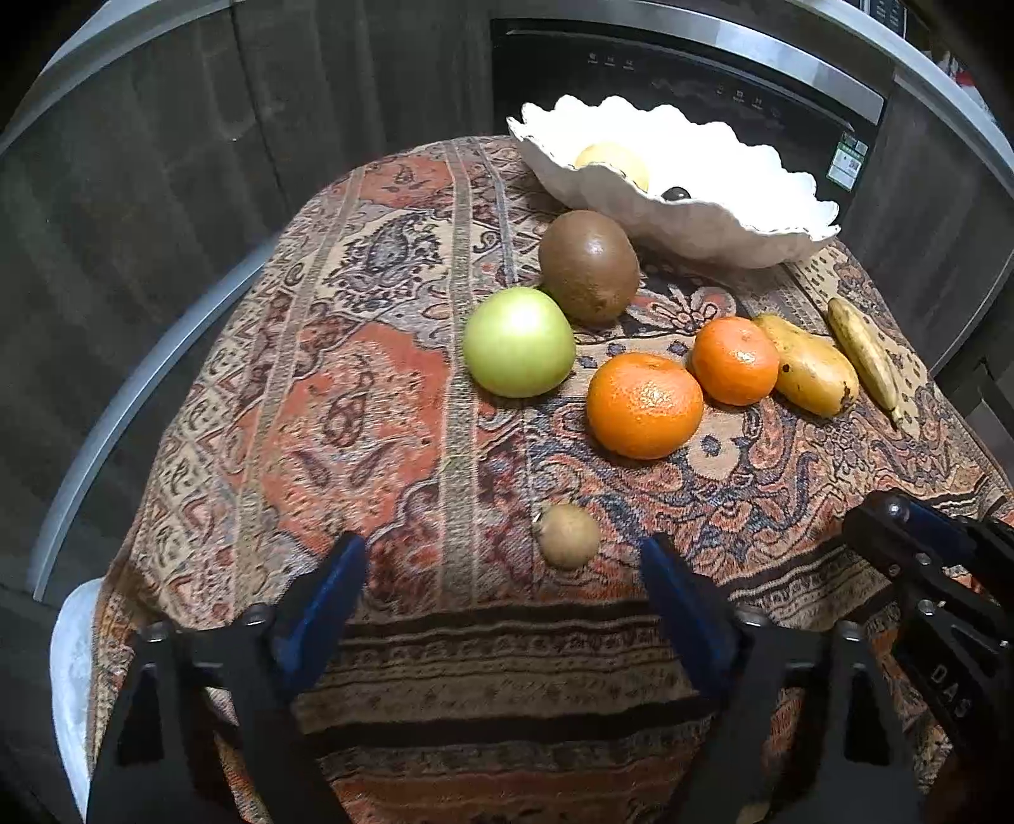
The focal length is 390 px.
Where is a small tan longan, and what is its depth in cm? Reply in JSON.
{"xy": [568, 536], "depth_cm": 12.7}
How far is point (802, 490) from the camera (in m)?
0.15
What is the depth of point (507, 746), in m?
0.10
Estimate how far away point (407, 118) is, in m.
0.43
